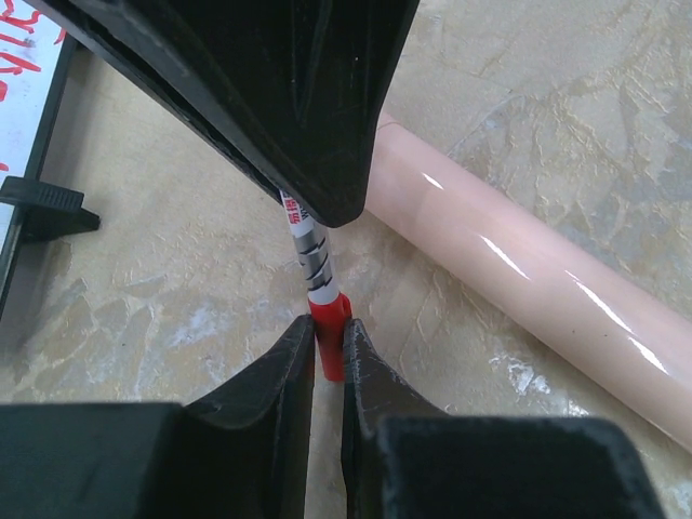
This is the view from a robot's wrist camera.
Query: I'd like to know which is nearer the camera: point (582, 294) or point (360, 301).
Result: point (582, 294)
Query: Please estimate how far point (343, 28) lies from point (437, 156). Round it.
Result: approximately 8cm
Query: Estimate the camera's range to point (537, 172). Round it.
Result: approximately 18cm
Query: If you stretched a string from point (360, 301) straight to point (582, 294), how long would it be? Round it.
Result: approximately 8cm
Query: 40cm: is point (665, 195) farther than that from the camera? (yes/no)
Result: no
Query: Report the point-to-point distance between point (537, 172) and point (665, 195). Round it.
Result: approximately 5cm
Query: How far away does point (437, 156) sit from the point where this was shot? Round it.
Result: approximately 16cm
